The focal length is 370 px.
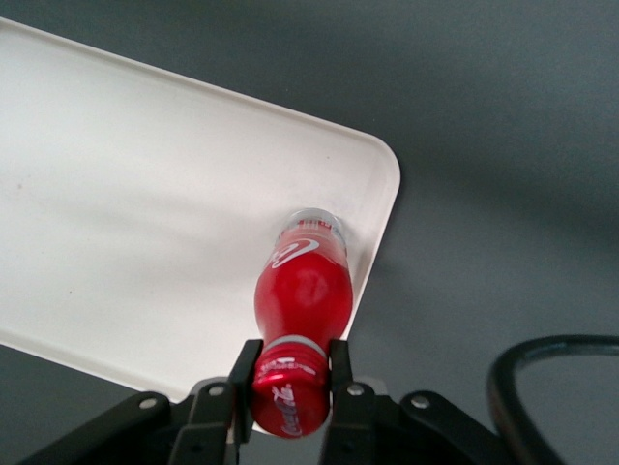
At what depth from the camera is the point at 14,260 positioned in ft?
1.069

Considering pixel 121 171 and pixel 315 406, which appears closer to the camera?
pixel 315 406

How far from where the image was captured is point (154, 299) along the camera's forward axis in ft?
1.061

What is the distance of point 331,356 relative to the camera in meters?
0.135

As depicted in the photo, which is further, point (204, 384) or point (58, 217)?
point (58, 217)

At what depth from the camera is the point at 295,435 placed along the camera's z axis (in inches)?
5.01

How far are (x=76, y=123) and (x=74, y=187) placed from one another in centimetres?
5.4

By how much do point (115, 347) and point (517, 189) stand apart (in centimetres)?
37.2

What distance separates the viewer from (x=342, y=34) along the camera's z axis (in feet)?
0.985

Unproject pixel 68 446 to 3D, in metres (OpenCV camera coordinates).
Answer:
(-0.057, 0.049, 0.086)

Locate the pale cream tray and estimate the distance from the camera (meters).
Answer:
(146, 194), 0.316 meters

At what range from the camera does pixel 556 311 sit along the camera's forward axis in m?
0.315

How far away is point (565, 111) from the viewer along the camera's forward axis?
0.300 meters

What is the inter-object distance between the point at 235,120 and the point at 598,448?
0.422 m

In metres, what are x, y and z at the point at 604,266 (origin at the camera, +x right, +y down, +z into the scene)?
(0.244, 0.028, 0.310)

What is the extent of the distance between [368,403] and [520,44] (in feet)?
1.040

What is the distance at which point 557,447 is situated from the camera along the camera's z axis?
32.5cm

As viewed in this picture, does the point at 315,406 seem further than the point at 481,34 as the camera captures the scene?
No

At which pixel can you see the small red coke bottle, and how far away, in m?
[301,292], 0.170 m
